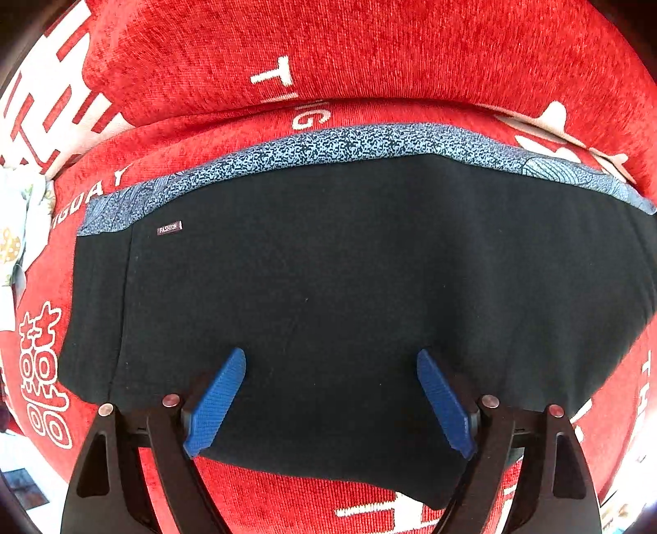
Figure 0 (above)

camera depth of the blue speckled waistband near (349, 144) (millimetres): 136
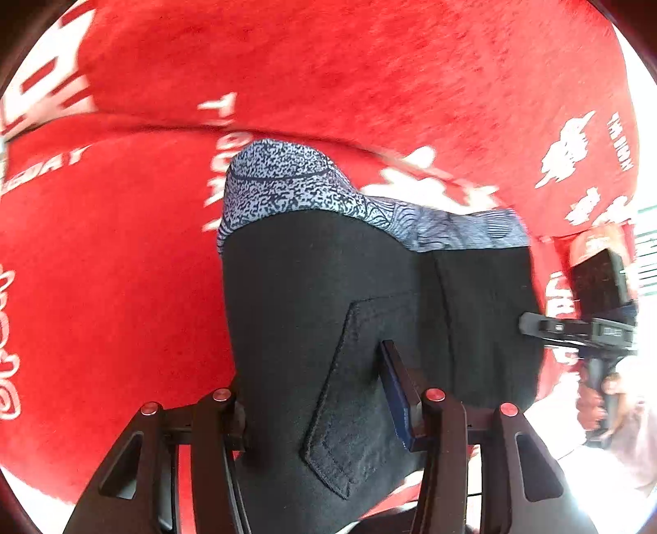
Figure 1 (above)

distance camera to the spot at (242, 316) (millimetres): 94
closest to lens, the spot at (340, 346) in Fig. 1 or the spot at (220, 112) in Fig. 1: spot at (340, 346) in Fig. 1
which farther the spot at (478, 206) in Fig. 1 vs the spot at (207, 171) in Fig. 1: spot at (478, 206) in Fig. 1
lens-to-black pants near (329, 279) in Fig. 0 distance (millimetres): 127
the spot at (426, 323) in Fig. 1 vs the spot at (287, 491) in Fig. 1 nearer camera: spot at (287, 491) in Fig. 1
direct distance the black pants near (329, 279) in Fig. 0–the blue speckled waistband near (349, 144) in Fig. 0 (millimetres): 83
